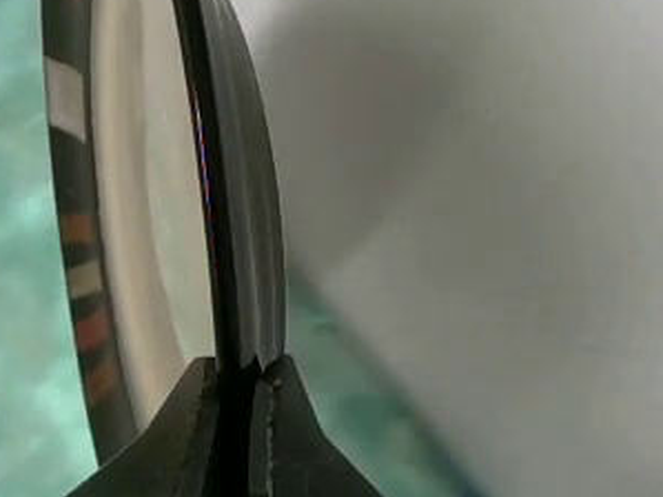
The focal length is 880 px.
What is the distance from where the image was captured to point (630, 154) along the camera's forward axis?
296 mm

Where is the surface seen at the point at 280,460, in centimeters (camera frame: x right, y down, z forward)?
(-0.6, 2.3, 9.5)

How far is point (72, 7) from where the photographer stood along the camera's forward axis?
26.1 cm

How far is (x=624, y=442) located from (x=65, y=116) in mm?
225

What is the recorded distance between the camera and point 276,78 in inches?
14.86

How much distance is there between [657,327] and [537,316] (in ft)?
0.140

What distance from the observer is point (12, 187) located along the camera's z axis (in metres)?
0.503

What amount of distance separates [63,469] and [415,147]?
331 millimetres

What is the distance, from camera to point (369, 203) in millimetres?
362

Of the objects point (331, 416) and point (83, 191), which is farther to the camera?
point (331, 416)

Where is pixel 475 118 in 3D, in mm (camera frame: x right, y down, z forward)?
(52, -48, 326)

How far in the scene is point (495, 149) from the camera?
0.324 meters

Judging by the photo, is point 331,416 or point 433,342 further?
point 331,416

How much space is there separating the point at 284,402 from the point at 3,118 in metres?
0.432

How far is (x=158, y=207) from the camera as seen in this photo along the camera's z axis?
0.258 metres

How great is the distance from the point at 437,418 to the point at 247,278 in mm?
244

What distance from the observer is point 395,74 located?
342mm

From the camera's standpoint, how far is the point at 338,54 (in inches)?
14.03

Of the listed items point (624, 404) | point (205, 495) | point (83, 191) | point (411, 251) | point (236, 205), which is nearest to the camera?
point (205, 495)

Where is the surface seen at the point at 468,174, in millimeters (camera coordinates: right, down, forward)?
(51, -28, 332)

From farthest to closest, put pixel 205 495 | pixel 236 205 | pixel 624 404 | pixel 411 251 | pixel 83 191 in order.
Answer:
1. pixel 411 251
2. pixel 624 404
3. pixel 83 191
4. pixel 236 205
5. pixel 205 495

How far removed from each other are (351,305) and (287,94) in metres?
0.094
